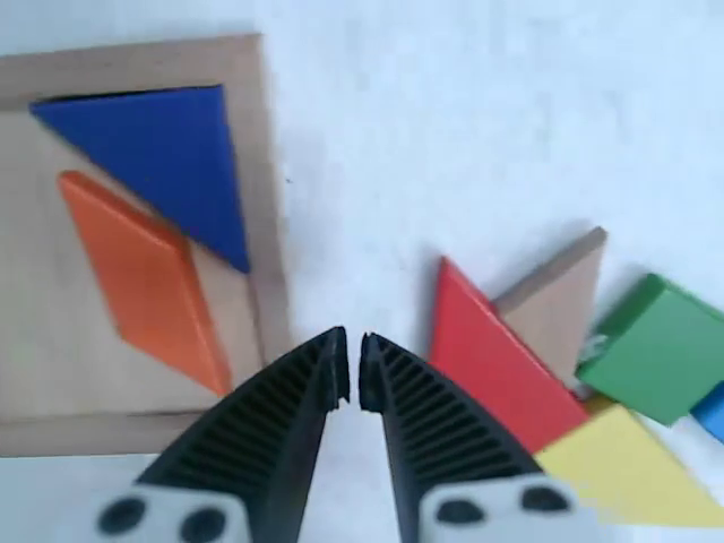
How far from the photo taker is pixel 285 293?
0.464 feet

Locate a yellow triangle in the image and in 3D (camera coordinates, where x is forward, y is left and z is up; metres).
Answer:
(615, 471), at (0.160, -0.076, -0.062)

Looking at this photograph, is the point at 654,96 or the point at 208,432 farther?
the point at 654,96

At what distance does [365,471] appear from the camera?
0.18m

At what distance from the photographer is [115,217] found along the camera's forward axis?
5.28 inches

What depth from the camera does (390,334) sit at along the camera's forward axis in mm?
155

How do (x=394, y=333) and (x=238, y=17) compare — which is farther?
(x=394, y=333)

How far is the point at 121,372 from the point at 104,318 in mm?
20

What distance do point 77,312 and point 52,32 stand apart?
0.08 metres

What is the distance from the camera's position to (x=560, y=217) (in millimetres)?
137

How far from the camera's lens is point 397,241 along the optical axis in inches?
5.58

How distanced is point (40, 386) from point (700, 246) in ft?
0.67

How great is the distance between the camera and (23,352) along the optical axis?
0.528 ft

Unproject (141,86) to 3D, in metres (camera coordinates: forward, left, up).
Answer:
(0.119, 0.054, 0.043)

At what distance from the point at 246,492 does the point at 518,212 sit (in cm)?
9.6

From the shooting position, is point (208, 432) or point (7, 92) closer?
point (208, 432)

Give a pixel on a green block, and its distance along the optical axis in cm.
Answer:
(663, 346), 14.0 cm

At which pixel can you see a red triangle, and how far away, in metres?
(498, 361), 0.144 metres

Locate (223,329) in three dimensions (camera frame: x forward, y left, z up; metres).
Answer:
(0.149, 0.044, -0.017)

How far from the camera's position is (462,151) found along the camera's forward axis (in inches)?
5.14
